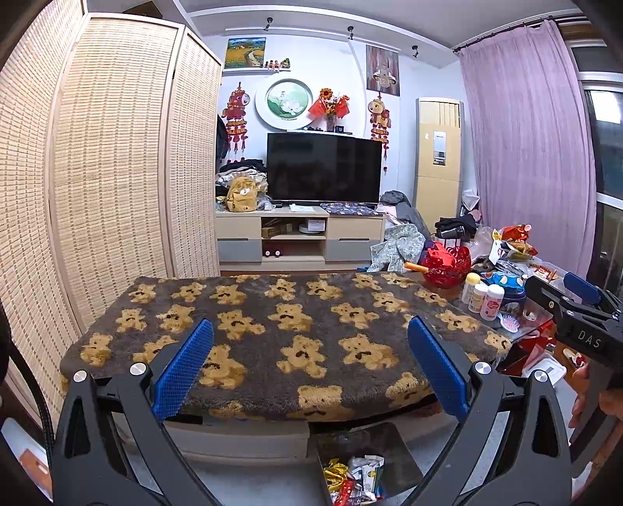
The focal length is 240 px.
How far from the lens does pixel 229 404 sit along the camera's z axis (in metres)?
0.334

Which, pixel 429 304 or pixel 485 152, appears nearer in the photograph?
pixel 429 304

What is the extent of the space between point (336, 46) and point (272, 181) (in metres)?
1.675

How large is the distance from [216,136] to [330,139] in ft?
3.427

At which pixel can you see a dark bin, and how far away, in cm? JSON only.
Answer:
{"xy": [397, 448], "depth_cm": 36.9}

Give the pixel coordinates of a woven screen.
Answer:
[97, 175]

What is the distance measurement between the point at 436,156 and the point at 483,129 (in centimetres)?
62.8

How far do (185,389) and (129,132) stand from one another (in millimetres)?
914

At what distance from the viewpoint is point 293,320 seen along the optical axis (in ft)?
1.960

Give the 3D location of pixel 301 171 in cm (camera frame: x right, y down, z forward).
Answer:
(-9.6, -71.4, 207.6)

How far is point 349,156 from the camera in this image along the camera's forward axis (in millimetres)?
2108

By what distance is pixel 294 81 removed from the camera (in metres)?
1.941

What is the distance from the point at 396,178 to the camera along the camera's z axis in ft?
7.786

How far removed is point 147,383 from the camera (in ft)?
0.202

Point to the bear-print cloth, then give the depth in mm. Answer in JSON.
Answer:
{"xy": [273, 331], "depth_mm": 546}

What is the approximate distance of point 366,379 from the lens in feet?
1.322

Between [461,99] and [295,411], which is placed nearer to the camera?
[295,411]

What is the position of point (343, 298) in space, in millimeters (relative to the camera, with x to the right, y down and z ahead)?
(95, 146, 713)

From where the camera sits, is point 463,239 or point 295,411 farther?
point 463,239

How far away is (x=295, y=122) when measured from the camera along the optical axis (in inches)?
81.52
